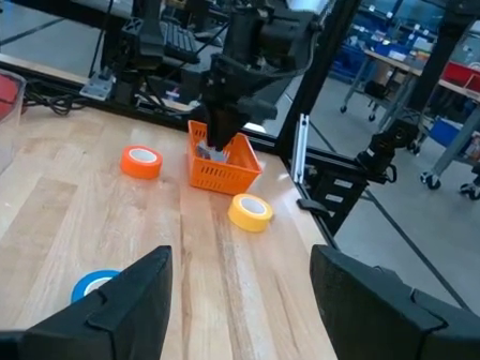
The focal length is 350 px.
Prompt: Which border of the image, left or right, is nearer to the orange-red tape roll?
Response: Left.

Prompt: If you edit the photo so the orange-red tape roll and the yellow tape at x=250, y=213 trade places, would the yellow tape then be on the right or left of the orange-red tape roll?
Response: Left.

